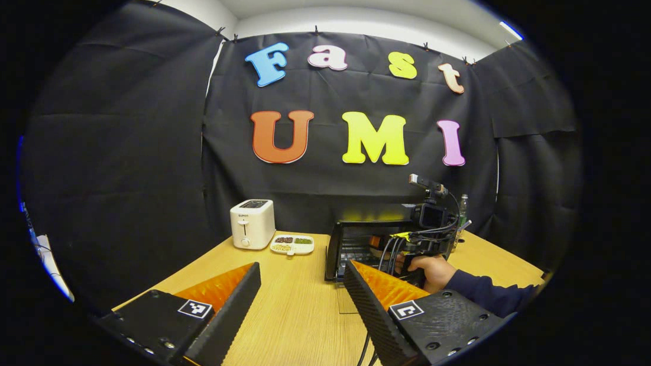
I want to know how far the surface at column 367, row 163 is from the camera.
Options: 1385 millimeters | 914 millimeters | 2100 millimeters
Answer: 914 millimeters
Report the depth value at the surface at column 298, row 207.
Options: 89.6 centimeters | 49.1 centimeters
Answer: 89.6 centimeters
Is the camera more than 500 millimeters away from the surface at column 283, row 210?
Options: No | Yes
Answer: Yes
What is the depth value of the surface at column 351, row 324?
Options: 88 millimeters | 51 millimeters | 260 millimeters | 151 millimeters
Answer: 260 millimeters
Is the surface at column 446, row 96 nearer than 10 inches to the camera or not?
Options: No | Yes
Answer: No
